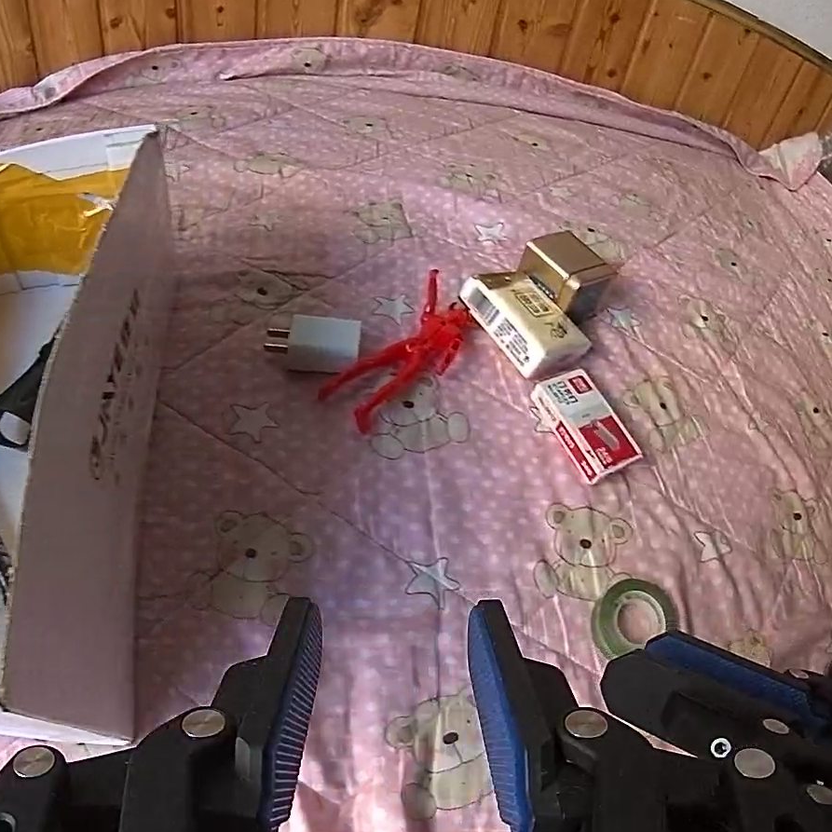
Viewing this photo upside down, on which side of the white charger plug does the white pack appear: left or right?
left
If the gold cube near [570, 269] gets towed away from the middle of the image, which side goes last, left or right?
left
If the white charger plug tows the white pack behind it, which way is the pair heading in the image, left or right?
left
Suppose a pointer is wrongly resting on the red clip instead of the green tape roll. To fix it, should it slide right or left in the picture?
right
